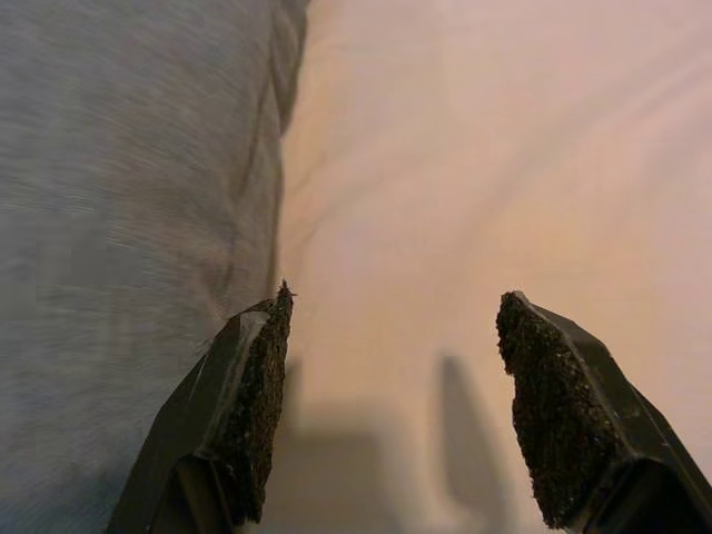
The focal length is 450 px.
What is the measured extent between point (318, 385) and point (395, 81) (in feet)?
0.567

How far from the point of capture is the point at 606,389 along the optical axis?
2.88 inches

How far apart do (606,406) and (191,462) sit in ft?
0.212

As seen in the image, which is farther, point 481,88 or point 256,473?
point 481,88

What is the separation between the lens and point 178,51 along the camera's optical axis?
0.448ft

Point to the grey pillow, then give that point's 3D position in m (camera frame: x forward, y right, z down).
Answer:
[124,224], at (0.108, -0.056, -0.009)

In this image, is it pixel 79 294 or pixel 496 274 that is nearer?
pixel 79 294

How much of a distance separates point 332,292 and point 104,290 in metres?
0.099

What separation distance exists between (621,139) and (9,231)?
227mm

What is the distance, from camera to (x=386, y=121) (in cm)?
23.3

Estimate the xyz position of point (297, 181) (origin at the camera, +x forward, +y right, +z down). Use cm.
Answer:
(21.8, -2.8, -3.9)

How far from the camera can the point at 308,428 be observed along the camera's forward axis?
6.32 inches

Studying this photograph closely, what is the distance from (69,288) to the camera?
0.096 m

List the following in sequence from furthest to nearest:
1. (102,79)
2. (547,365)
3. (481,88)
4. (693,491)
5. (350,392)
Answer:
(481,88) → (350,392) → (102,79) → (547,365) → (693,491)

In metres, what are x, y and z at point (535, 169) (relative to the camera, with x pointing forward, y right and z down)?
(0.201, 0.082, -0.042)

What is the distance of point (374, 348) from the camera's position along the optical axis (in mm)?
172

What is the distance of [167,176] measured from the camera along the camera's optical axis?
0.122 metres

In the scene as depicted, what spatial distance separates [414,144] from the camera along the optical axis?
0.220 m
